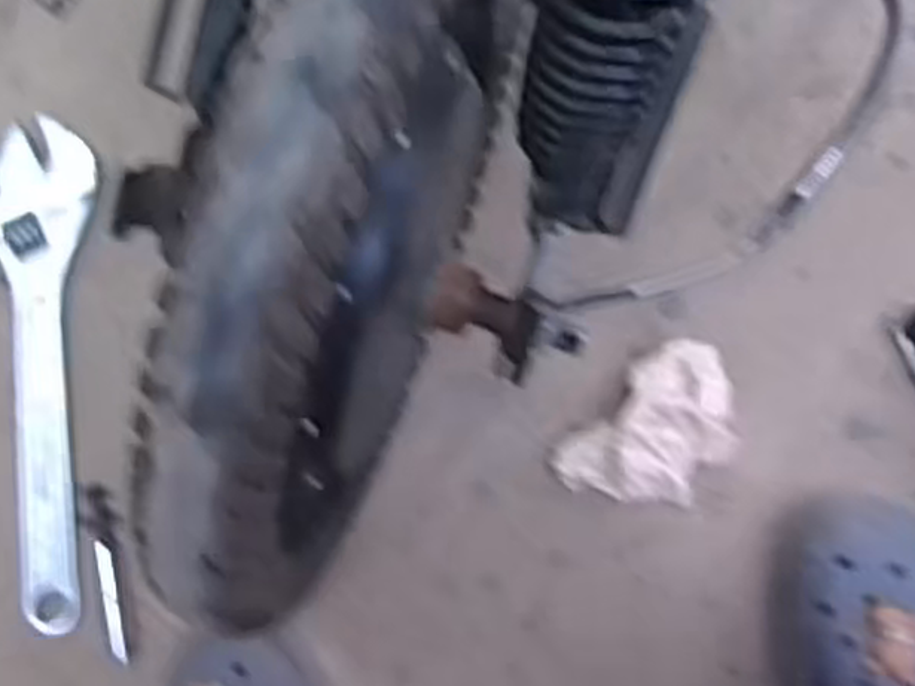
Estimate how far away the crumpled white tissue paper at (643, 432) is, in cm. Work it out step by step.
Edges: (712, 345), (574, 491)
Actual size ≈ 12.6 cm
Apparent size = √((712 - 574)² + (491 - 345)²) = 201 px
Focal length ≈ 1130 px
Distance = focal length · actual size / apparent size = 1130 · 12.6 / 201 = 70.8 cm
